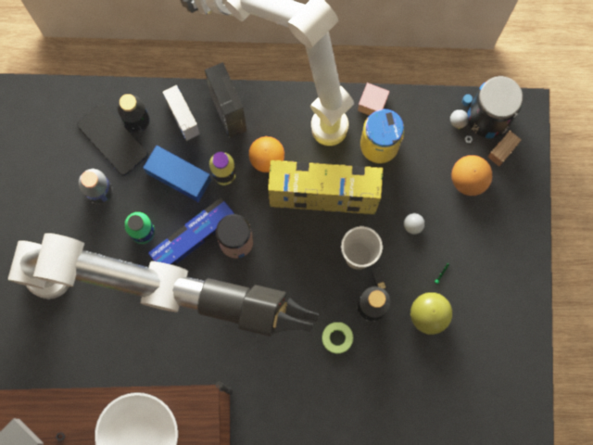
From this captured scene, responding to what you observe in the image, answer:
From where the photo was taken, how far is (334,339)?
2.21 metres

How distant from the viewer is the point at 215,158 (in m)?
2.16

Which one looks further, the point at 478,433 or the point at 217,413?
the point at 478,433

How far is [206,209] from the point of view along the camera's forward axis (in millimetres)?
2216

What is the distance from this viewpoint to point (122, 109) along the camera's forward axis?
218.1 cm

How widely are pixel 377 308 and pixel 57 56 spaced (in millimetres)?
1392

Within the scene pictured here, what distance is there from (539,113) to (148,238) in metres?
0.82

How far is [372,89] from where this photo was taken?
2254mm

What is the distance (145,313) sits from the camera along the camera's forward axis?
2.22m

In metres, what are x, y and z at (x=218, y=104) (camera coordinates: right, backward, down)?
(-0.149, -2.166, -0.225)

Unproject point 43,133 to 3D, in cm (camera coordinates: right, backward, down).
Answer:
(-50.9, -228.5, -17.9)

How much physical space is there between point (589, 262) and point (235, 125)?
1.20 m

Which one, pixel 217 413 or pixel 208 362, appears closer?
pixel 217 413

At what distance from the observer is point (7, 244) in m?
2.24

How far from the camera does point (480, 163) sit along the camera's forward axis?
7.237 feet

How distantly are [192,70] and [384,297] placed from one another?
47.45 inches

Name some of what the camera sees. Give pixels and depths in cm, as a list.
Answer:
- can (234, 235): 212.4 cm
- block (177, 173): 221.9 cm

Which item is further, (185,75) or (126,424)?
(185,75)
